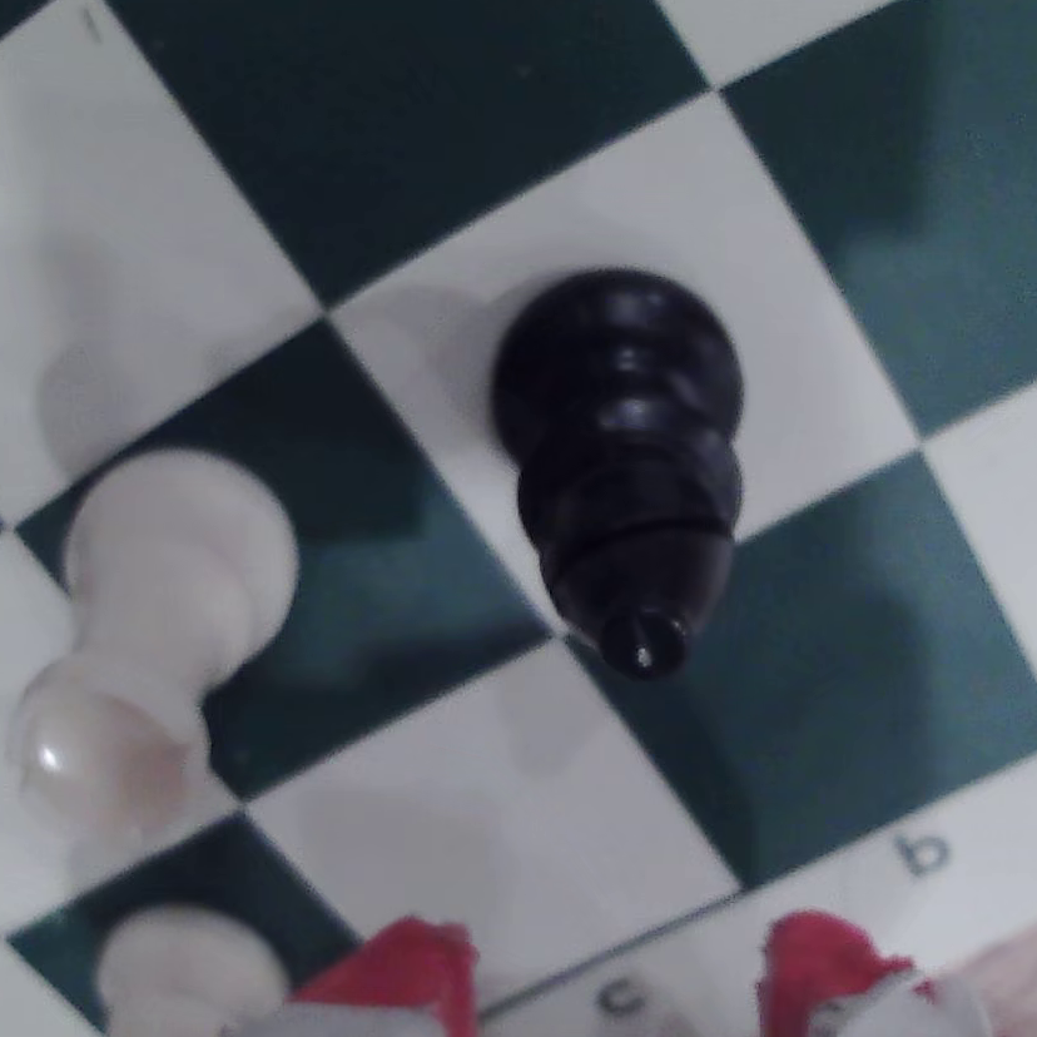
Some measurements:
Measure the width of the bishop at x=623, y=455 from the image.
=> 17 mm
From this vantage point, how far off is the bishop at x=623, y=455?
=> 108 mm
